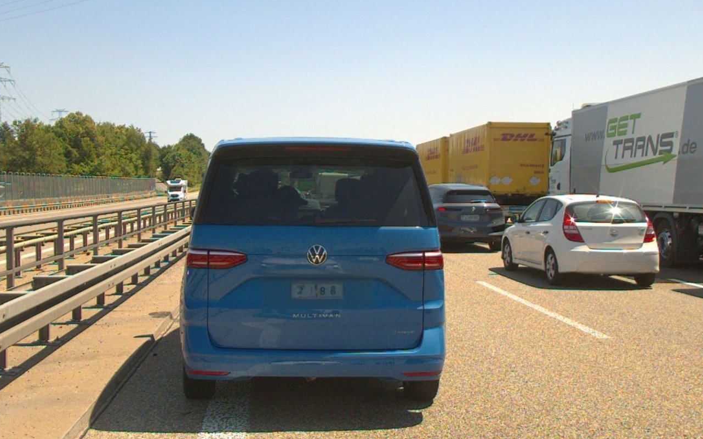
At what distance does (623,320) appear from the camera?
36.2ft

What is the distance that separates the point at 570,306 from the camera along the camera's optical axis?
482 inches

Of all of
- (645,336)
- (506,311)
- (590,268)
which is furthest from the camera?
(590,268)

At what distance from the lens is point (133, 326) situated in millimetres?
9383

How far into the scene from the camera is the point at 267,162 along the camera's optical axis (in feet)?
19.4

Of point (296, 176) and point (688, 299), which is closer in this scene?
point (296, 176)

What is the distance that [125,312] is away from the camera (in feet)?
34.3

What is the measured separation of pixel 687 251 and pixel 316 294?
14527 mm

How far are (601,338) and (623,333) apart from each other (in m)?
0.58

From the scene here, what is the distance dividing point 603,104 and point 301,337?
18.1 meters

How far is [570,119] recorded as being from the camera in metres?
25.1

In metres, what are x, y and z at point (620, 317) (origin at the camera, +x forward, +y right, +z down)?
(11.34, 3.36, 1.17)

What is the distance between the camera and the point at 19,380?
21.6ft

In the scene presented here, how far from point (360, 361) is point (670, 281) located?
11.5 meters

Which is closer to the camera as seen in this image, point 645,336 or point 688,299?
point 645,336

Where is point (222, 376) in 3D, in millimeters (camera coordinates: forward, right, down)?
(5577, -814, 945)

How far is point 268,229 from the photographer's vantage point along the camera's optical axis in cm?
580

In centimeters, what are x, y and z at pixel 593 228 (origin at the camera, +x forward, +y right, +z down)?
(1479, 396, 13)

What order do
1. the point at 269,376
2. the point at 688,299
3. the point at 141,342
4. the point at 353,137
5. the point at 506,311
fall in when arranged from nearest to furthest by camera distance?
the point at 269,376 → the point at 353,137 → the point at 141,342 → the point at 506,311 → the point at 688,299

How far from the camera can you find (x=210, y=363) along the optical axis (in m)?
5.79

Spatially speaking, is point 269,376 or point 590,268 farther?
point 590,268

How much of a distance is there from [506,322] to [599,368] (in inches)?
105

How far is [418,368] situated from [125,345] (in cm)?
347
